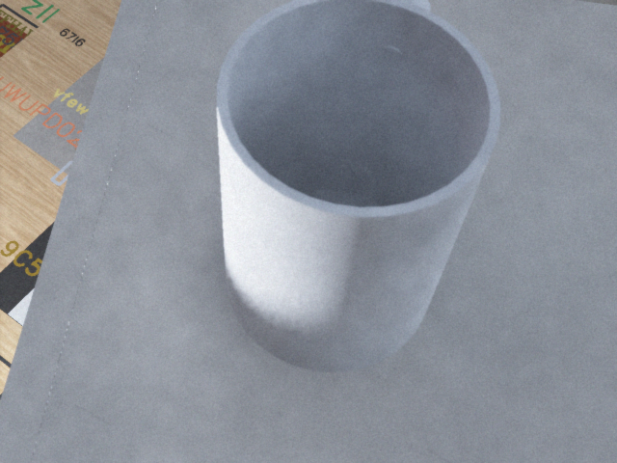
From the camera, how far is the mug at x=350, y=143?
329 mm

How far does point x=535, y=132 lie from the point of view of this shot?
384 mm

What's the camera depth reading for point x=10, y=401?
310 mm

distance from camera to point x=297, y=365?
322 mm

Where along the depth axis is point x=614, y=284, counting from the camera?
348 mm

